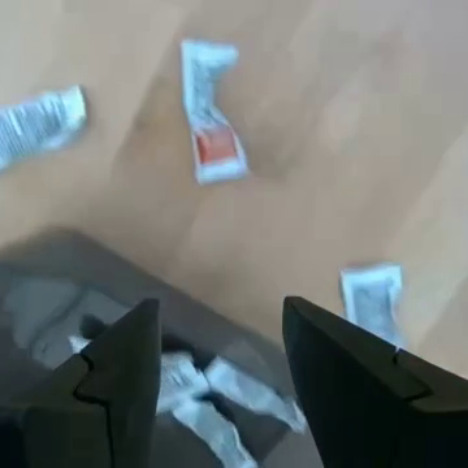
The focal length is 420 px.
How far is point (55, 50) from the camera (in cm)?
18.6
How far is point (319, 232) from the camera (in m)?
0.208
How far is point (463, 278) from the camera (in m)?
0.215
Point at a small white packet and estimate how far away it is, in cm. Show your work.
Location: (13, 131)
Edge pixels: (18, 104), (33, 153)
Apparent size = √((33 − 18)² + (153 − 104)²) = 51 px
Actual size ≈ 2.3 cm
Depth = focal length × actual size ÷ apparent size = 420 × 2.3 ÷ 51 = 18.9 cm
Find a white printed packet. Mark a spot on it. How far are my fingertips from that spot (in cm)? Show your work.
Where the fingertips would meet: at (219, 311), depth ≈ 11.0 cm
White printed packet: at (372, 285), depth ≈ 21.3 cm
Forward = object depth − fingertip depth = 21.3 − 11.0 = 10.3 cm
Right of the fingertips ≈ 8.8 cm
Down from the fingertips ≈ 0.5 cm
Total distance = √(forward² + right² + down²) = √(10.3² + 8.8² + 0.5²) = 13.6 cm
